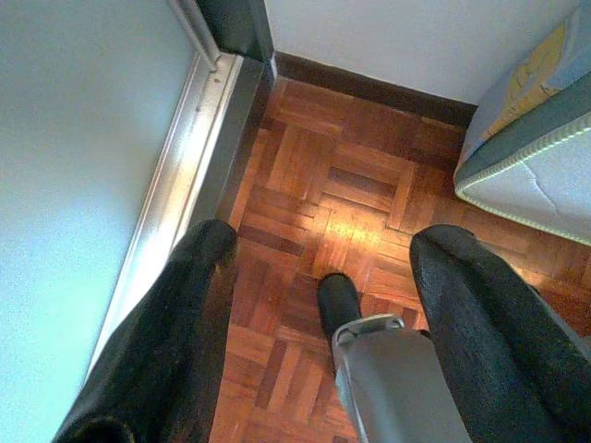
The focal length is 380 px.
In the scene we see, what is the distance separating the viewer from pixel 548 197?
0.430m

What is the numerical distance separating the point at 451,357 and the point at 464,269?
0.86 inches

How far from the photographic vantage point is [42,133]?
0.317 meters

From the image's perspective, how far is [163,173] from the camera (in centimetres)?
56.0

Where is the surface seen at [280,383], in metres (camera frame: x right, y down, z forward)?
(-0.031, 0.279, 0.644)

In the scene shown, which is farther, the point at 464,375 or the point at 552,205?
the point at 552,205

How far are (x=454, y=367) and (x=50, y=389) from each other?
52.5 cm

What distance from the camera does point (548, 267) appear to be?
0.648 metres

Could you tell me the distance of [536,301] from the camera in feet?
0.215

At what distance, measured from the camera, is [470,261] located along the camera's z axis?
7.5cm

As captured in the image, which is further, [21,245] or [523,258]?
[523,258]

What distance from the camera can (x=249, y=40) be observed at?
0.562 metres

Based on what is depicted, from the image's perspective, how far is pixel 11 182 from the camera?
11.90 inches

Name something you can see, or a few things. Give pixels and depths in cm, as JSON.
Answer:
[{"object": "metal floor track", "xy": [175, 185], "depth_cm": 57.2}, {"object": "dark skirting board", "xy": [369, 87], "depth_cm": 64.7}]

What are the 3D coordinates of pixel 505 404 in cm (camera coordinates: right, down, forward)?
(3.5, 3.1, 6.3)

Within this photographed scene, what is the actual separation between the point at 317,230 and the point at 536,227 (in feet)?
1.174

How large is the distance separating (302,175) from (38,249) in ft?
1.413

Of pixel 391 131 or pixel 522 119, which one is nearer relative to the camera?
pixel 522 119
